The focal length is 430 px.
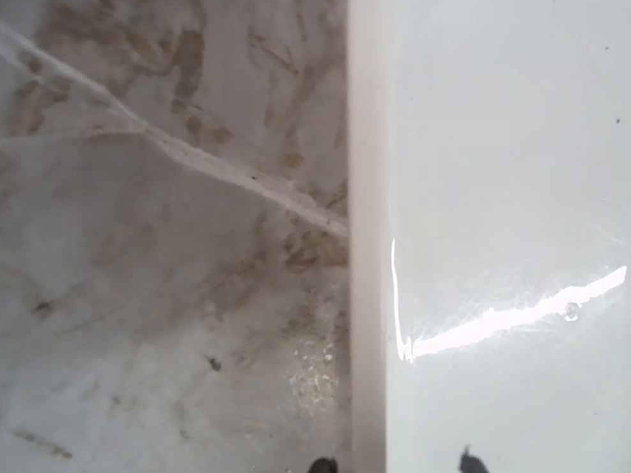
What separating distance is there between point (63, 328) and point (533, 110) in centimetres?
14.8

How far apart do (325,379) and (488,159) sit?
84mm

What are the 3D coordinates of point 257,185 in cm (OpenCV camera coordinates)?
(-1.5, -1.4, 13.0)

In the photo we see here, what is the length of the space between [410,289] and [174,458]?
0.091 metres

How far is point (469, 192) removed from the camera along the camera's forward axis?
12.2 centimetres

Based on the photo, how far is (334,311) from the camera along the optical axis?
137mm

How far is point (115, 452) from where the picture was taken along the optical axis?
0.149 m

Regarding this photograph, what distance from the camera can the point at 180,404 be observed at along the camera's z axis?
0.145 meters

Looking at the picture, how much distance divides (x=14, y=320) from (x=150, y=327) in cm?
3.5

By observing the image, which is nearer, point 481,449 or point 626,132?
point 626,132

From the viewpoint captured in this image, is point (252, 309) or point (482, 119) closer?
point (482, 119)

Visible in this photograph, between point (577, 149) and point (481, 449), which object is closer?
point (577, 149)

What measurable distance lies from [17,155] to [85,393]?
0.217ft

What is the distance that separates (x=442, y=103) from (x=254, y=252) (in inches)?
2.71

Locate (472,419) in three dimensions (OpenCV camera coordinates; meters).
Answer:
(0.054, 0.059, 0.139)

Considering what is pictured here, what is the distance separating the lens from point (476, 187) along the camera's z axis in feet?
0.399

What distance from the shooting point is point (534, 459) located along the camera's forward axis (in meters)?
0.142

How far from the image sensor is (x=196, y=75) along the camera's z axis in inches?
4.87

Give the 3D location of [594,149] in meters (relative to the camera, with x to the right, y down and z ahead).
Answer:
(0.085, -0.025, 0.117)

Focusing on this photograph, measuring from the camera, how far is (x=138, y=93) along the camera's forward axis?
12.5 cm

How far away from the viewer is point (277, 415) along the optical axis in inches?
5.75
